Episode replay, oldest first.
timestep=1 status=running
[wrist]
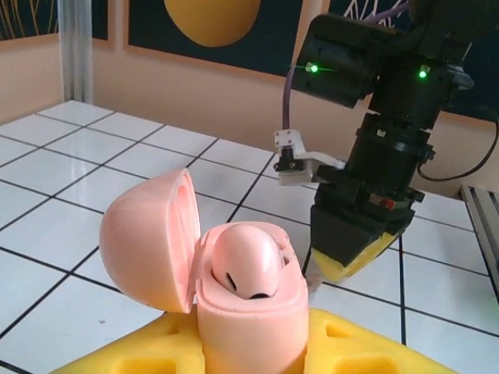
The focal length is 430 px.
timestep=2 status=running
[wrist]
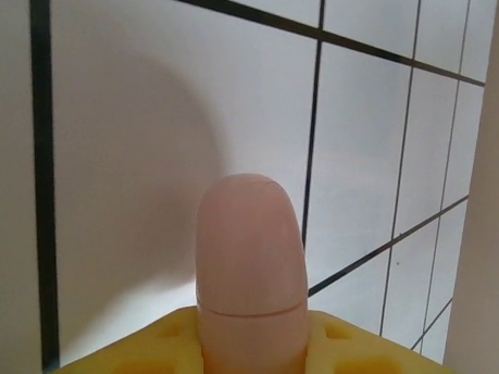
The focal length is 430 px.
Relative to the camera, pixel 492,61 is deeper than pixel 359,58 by 0.249 meters.
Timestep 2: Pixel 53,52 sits 0.079 meters from the camera.
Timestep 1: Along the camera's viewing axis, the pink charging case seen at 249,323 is 0.071 meters out.
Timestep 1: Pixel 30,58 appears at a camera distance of 0.725 meters.
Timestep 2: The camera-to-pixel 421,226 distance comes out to 0.291 meters.
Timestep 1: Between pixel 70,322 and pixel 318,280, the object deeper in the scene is pixel 318,280.
